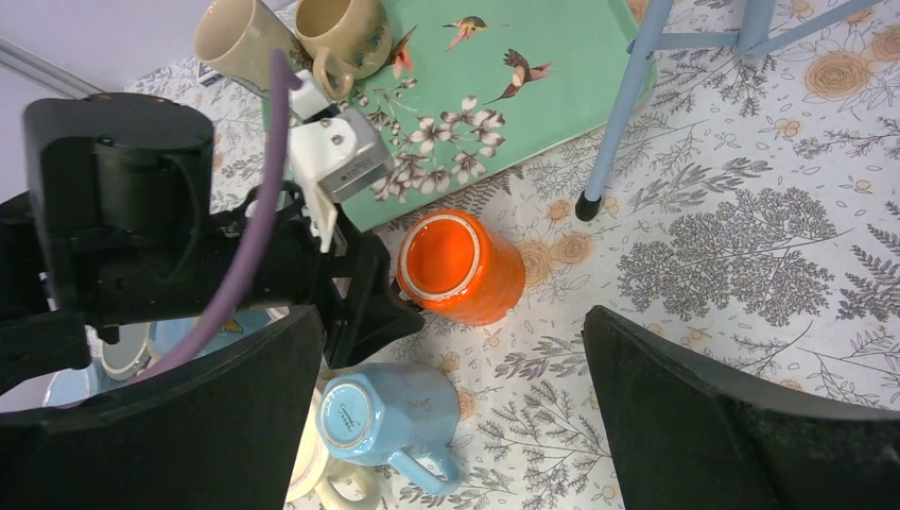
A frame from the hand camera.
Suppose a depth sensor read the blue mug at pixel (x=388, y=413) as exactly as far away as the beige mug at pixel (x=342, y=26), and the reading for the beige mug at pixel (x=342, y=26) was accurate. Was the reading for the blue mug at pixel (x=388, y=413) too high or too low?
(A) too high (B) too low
A
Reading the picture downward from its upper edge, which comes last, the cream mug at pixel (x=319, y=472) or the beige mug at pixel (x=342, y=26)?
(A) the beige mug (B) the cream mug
B
